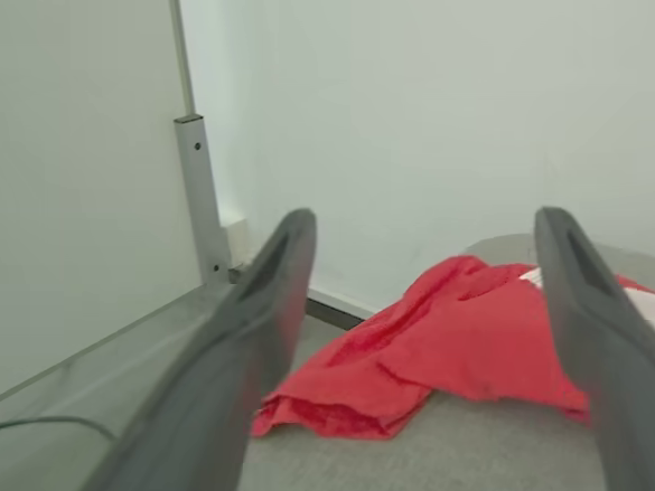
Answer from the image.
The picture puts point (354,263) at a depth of 87 cm.
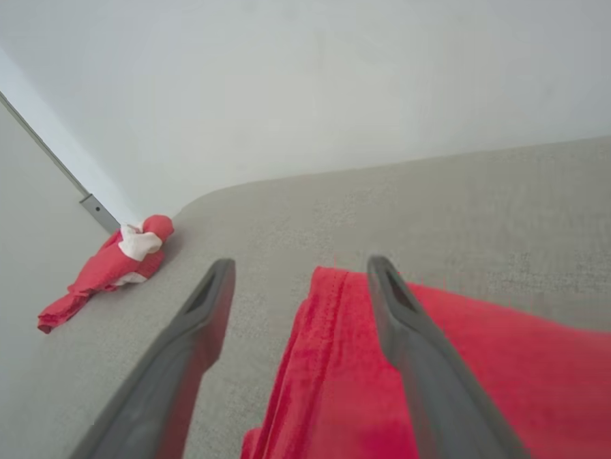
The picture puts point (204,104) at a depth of 67 cm.
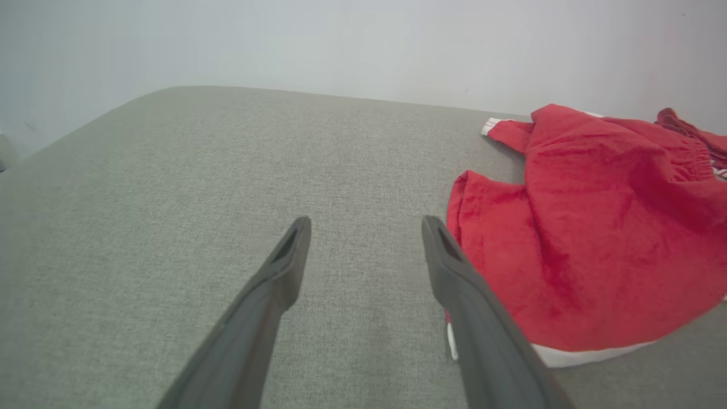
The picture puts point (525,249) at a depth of 20 cm.
